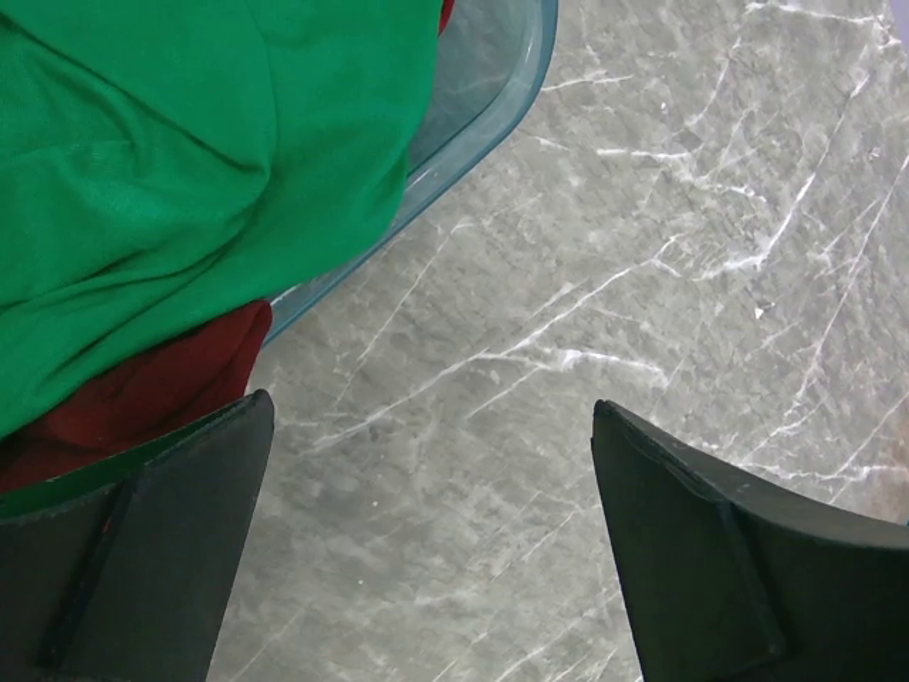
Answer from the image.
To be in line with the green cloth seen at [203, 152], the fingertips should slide 72 millimeters left.
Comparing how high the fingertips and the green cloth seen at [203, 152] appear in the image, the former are lower.
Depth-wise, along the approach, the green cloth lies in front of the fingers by 72 millimeters.
